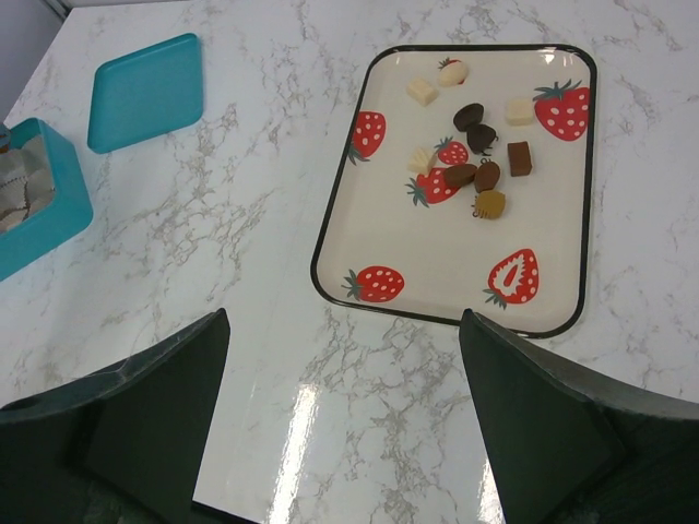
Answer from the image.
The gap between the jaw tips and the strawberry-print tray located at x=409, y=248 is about 314 mm.
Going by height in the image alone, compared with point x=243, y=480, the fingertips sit higher.
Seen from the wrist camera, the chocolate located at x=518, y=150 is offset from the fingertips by 185 mm to the right.
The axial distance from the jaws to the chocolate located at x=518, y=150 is 302 mm.
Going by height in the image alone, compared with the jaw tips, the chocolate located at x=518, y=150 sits higher.
